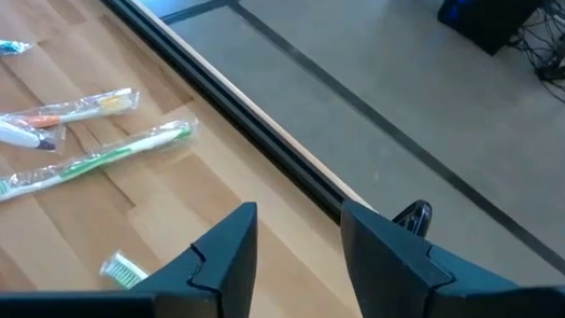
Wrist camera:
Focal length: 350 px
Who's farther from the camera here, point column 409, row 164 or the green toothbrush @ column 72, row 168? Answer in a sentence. Seen from the camera, of point column 409, row 164 and the green toothbrush @ column 72, row 168 the further one is point column 409, row 164.
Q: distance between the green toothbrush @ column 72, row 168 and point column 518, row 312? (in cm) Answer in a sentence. Point column 518, row 312 lies at a distance from the green toothbrush @ column 72, row 168 of about 32.9 cm.
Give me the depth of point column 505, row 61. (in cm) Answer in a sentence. Measured from the camera, point column 505, row 61 is 227.1 cm away.
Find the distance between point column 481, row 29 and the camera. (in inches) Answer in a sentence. In this image, the depth of point column 481, row 29 is roughly 88.3 in.
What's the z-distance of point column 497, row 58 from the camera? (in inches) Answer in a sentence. Looking through the camera, point column 497, row 58 is about 89.3 in away.
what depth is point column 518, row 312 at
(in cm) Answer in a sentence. The camera is separated from point column 518, row 312 by 4.3 cm.
